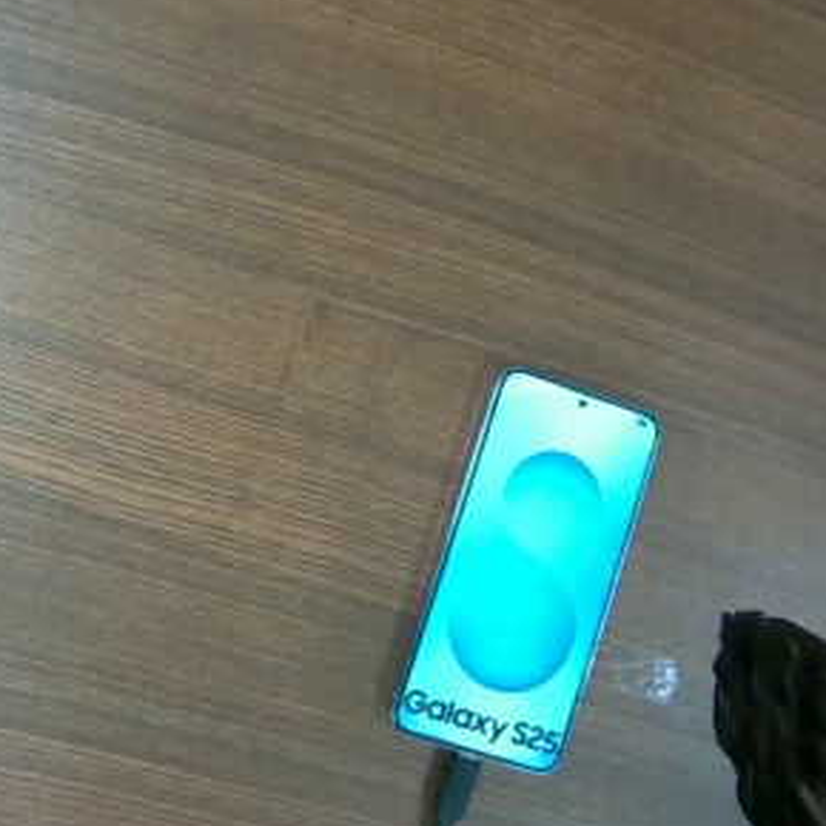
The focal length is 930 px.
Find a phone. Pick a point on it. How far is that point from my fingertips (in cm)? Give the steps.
Where the fingertips would meet: pixel (294, 659), depth: about 9.5 cm
Phone: pixel (565, 454), depth: about 36.2 cm
Ahead = object depth - fingertip depth = 36.2 - 9.5 = 26.7 cm
Right of the fingertips: about 10.4 cm
Down from the fingertips: about 1.4 cm
Total distance = sqrt(ahead^2 + right^2 + down^2) = sqrt(26.7^2 + 10.4^2 + 1.4^2) = 28.7 cm
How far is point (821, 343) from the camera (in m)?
0.39
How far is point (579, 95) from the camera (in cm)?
38.1
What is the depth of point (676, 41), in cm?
38.9
